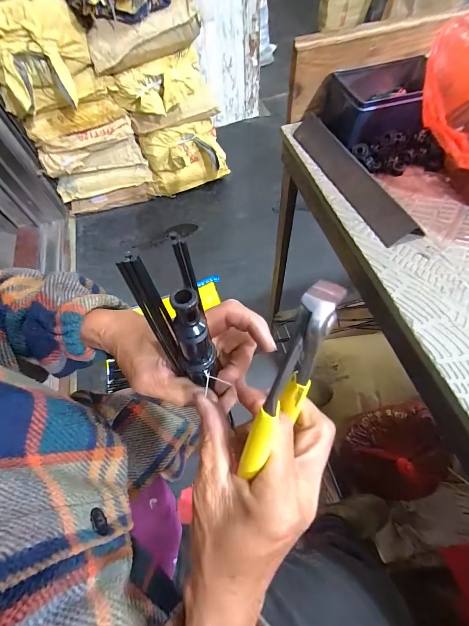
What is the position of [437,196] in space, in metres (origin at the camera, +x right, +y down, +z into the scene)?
(0.258, -0.148, 0.354)

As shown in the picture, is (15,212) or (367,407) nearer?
(367,407)

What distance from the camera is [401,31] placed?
0.37 metres

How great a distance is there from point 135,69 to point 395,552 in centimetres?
195.7

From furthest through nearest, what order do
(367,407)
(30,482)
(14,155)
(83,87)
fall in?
(14,155) → (83,87) → (367,407) → (30,482)

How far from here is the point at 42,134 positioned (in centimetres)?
121.8

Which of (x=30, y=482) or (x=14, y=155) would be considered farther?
(x=14, y=155)

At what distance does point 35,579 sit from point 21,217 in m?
1.86

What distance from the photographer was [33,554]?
14.8 cm

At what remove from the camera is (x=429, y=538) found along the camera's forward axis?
2.467 feet

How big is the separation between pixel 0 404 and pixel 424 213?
458 millimetres

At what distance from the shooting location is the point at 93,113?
1238mm

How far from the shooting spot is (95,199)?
151.3 cm

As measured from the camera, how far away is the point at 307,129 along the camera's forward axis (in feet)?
1.32

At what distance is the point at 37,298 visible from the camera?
9.47 inches

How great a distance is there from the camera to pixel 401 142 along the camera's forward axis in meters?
0.37

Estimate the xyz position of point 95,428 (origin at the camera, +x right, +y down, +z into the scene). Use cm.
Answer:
(-11.9, 9.9, 23.8)

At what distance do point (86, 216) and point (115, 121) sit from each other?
53.7cm

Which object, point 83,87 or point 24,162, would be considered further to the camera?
point 24,162

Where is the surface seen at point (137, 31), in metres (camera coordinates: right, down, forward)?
(-0.356, -1.032, 1.019)

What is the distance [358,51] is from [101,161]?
1.31 meters

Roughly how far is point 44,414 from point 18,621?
108 millimetres

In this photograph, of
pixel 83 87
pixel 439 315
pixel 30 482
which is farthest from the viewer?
pixel 83 87
